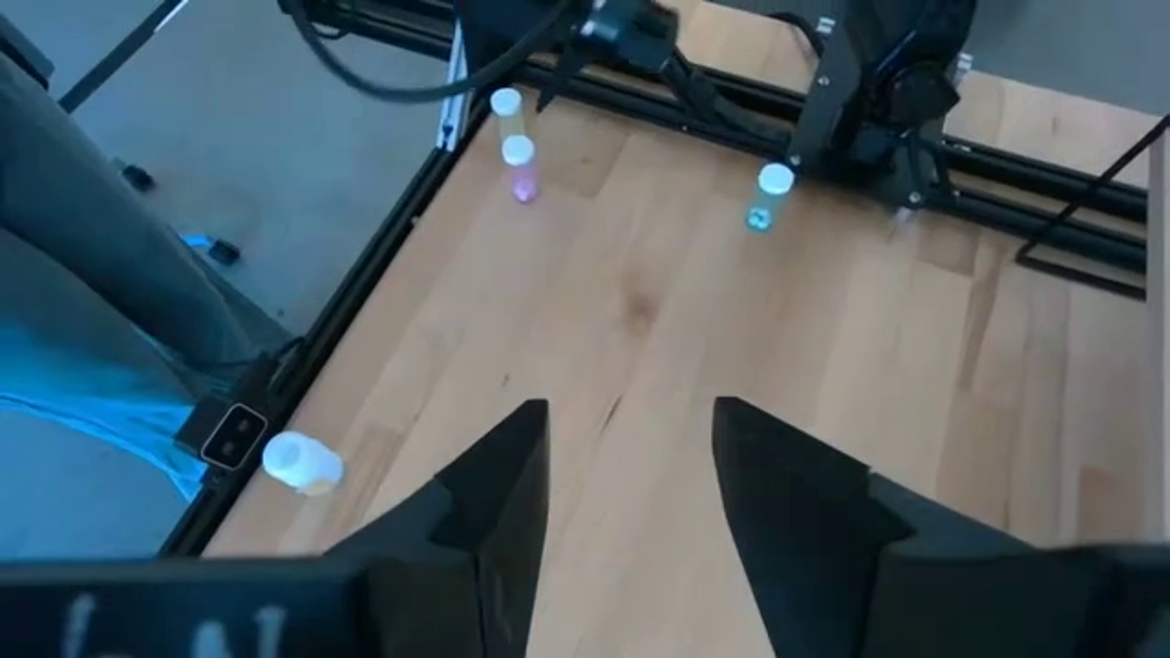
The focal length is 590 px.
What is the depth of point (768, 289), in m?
0.504
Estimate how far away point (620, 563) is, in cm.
41.5
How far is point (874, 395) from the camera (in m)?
0.460
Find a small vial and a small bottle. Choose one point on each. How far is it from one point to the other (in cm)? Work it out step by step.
Small vial: pixel (777, 176), depth: about 47.9 cm
Small bottle: pixel (302, 463), depth: about 40.0 cm
Gap across the image: about 41.1 cm
Depth gap = 47.9 - 40.0 = 7.9 cm
Distance = sqrt(gap across the image^2 + depth gap^2) = sqrt(41.1^2 + 7.9^2) = 41.9 cm
